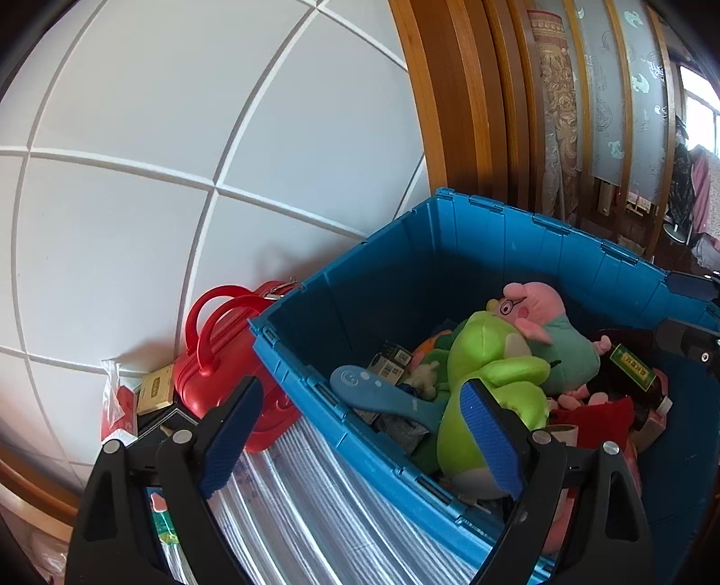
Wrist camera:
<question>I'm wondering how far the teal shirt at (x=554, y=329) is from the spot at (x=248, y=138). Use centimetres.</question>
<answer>56.0 centimetres</answer>
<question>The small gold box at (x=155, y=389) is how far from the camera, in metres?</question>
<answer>0.426 metres</answer>
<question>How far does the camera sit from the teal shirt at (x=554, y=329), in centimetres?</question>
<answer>29.5 centimetres</answer>
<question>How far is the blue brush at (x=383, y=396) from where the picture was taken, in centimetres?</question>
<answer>26.8 centimetres</answer>
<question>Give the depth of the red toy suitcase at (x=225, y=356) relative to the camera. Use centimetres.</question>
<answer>39.1 centimetres</answer>
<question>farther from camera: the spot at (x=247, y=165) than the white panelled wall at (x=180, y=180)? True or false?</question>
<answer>true</answer>
